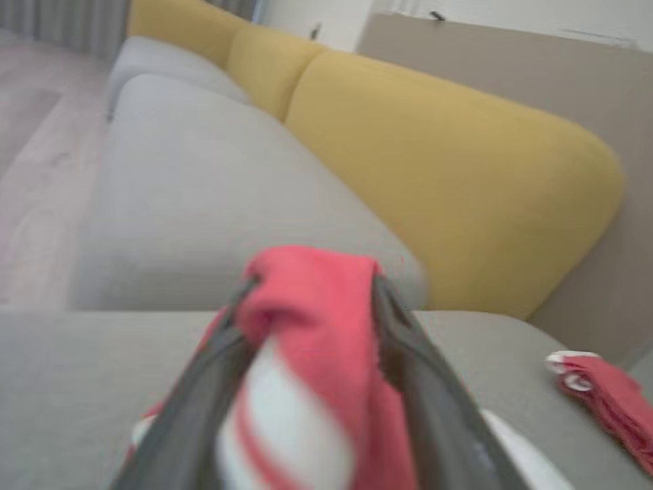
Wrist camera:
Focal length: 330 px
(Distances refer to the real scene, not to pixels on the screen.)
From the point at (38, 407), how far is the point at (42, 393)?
Around 0.9 centimeters
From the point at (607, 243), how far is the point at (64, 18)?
Around 350.3 centimeters
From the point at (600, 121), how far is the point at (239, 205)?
Around 83.6 centimeters
